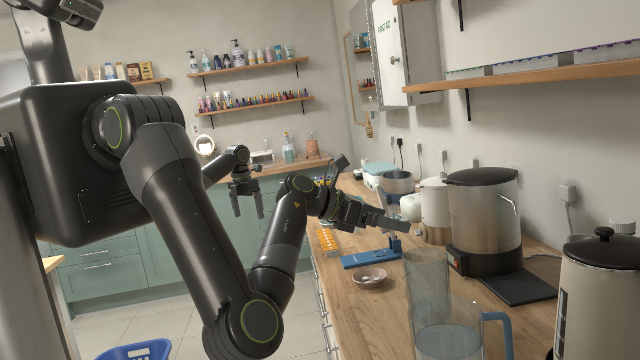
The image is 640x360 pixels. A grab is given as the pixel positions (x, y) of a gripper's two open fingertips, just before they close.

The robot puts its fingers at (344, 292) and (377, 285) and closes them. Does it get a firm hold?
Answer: No

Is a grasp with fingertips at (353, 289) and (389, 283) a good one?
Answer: Yes

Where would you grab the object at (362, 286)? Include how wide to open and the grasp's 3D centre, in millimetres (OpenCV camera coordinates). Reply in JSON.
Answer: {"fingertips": [[356, 290], [388, 283]], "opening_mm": 84, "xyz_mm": [130, 265, 1048]}

